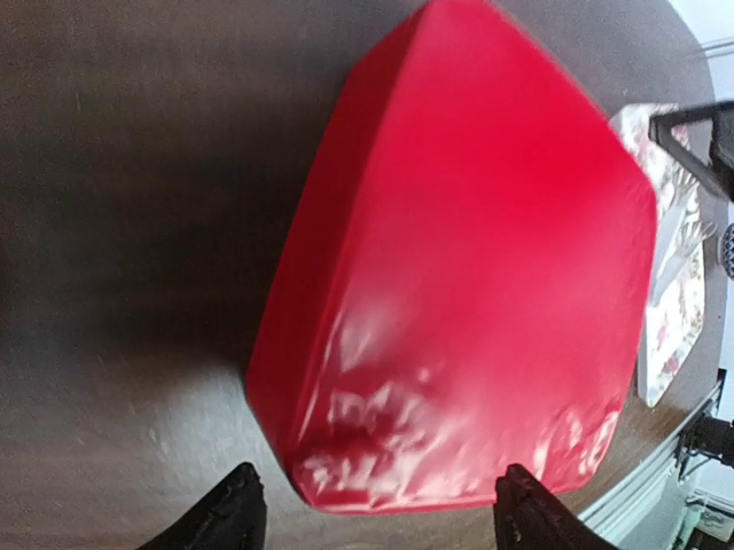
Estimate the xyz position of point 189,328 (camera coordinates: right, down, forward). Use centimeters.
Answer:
(-7.2, 1.6, 13.7)

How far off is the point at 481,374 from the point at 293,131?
120 millimetres

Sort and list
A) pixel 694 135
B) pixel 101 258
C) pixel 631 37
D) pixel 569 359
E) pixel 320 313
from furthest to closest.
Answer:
pixel 694 135 → pixel 631 37 → pixel 569 359 → pixel 101 258 → pixel 320 313

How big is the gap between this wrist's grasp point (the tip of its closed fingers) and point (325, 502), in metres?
0.019

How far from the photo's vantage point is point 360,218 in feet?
0.324

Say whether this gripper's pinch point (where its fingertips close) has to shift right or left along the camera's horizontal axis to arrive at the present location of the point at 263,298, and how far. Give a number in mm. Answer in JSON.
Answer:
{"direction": "left", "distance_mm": 47}

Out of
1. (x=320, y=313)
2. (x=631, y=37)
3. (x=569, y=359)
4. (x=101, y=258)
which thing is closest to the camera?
(x=320, y=313)

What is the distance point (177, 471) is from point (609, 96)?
15.78 inches

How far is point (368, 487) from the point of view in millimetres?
105

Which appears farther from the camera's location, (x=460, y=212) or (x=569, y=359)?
(x=569, y=359)

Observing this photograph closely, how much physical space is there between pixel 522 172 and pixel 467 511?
8.25 inches

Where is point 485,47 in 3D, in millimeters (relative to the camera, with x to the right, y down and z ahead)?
(38, -83, 113)

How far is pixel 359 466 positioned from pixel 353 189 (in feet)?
0.255

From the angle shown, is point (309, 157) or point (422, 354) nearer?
point (422, 354)

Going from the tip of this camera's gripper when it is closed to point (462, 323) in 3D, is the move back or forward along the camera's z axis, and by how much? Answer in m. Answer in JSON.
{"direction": "forward", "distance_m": 0.024}

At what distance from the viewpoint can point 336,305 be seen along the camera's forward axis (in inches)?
3.83

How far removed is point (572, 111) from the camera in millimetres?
138

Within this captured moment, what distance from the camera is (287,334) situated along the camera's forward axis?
11.6 centimetres

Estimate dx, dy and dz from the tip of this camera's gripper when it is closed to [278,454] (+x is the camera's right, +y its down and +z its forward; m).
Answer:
(-0.029, -0.006, 0.006)

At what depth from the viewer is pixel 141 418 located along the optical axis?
0.129 meters

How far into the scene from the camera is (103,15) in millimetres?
105

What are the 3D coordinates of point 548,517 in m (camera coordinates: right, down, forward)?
(0.035, 0.047, 0.065)

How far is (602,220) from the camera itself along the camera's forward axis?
153 mm

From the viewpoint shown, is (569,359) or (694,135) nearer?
(569,359)

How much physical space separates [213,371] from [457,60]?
0.144 metres

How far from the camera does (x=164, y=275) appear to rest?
13.1cm

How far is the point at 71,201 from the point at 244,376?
98 mm
